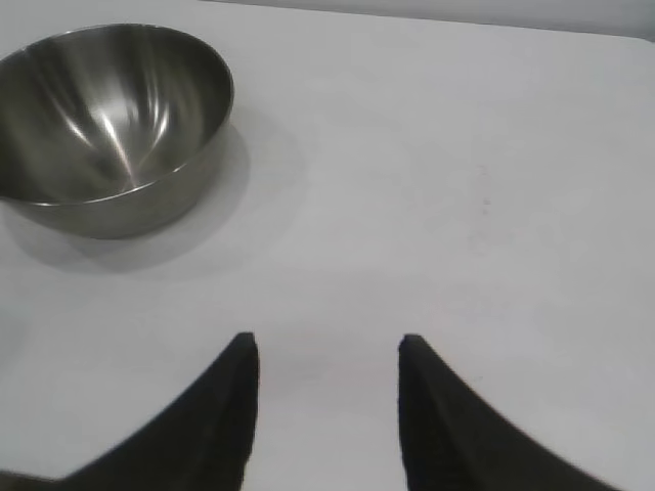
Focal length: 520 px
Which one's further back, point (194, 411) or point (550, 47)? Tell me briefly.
Looks like point (550, 47).
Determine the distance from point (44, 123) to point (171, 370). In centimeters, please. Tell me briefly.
~25.7 cm
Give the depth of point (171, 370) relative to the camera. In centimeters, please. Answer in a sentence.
The camera is 35.5 cm from point (171, 370).
